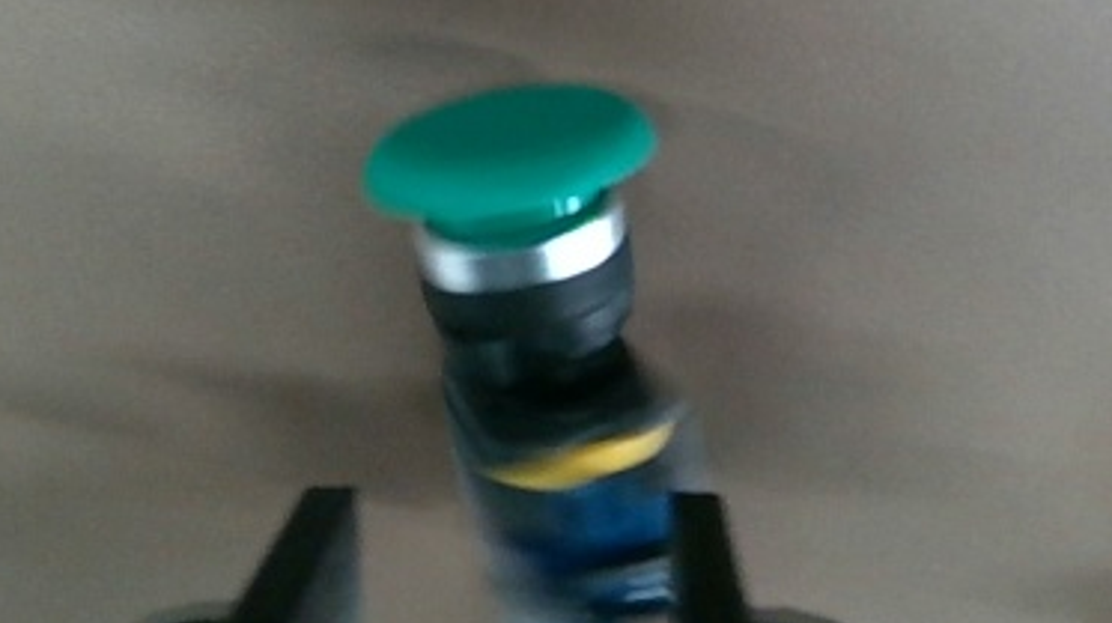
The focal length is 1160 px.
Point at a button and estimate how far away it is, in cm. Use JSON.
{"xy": [520, 320], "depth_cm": 15.0}
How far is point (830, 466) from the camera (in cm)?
19.6
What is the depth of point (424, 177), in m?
0.150
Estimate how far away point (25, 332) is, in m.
0.185
